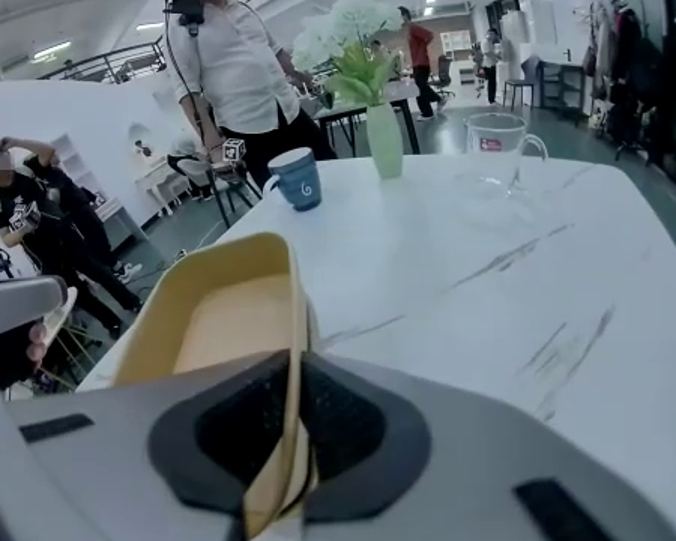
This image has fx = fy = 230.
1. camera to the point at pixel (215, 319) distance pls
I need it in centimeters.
Around 15.3 centimetres
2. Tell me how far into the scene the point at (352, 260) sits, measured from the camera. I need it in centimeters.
Around 26.6 centimetres
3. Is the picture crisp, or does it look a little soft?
It looks a little soft, with the background details rather blurry.
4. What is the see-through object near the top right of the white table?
It is a clear glass mug with a handle.
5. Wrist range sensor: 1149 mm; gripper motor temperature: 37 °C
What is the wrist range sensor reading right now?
1149 mm
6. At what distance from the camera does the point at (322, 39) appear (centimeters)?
Around 18.0 centimetres
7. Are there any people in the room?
Yes, several.
